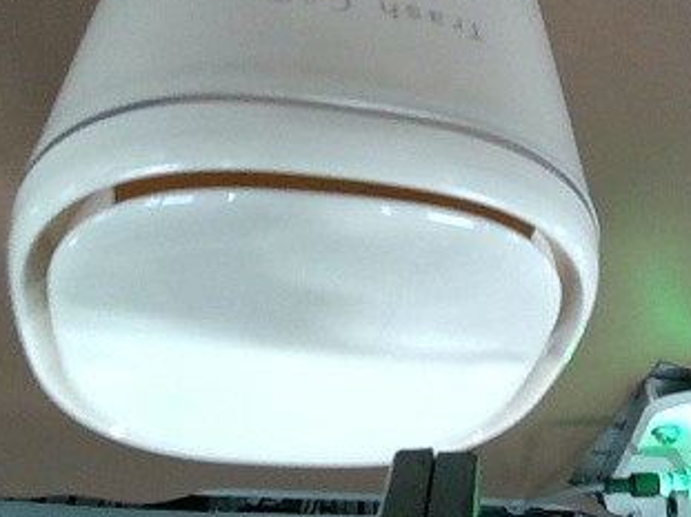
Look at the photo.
Where in the image do you see the trash can, and how far from the camera (in cm)? Answer: (312, 72), 16.6 cm
